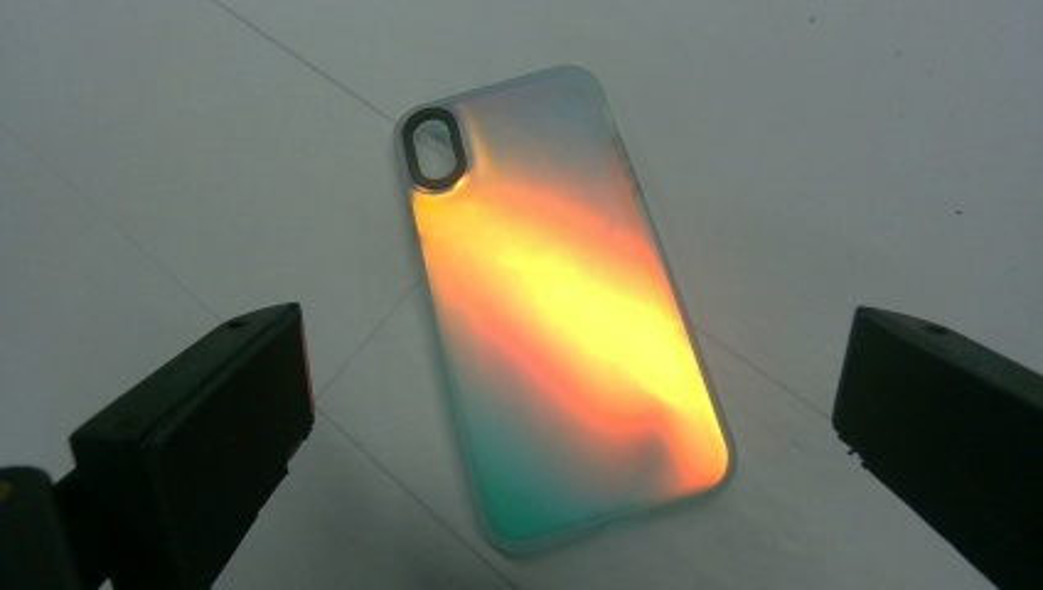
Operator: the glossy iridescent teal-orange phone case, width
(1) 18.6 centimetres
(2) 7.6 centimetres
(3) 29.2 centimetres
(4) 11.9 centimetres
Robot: 2
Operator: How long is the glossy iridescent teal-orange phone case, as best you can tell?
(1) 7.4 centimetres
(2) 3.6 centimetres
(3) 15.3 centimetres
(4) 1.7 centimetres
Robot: 3
